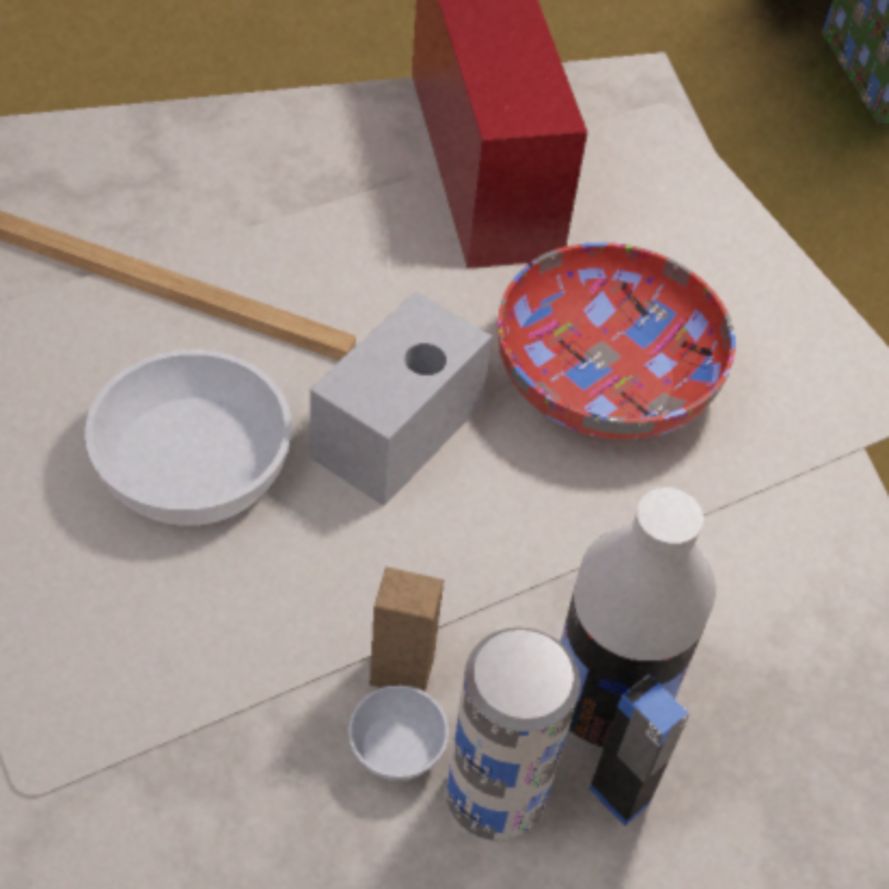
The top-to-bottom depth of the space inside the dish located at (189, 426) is 3.0 cm.
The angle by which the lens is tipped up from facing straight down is 38°.
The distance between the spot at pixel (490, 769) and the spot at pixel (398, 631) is 9.6 cm.
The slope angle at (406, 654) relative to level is 90°.
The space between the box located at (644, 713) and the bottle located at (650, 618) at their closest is 0.5 cm.
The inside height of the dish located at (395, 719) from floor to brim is 1.8 cm.
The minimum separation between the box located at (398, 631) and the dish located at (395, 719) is 0.6 cm.
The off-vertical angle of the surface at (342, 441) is 0°.
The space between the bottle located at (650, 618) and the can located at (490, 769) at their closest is 2.3 cm.
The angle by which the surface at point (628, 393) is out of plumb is 90°.
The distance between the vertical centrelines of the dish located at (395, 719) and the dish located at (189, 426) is 22.3 cm.
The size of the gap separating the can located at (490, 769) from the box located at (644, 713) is 2.4 cm.
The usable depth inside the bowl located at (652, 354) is 4.3 cm.
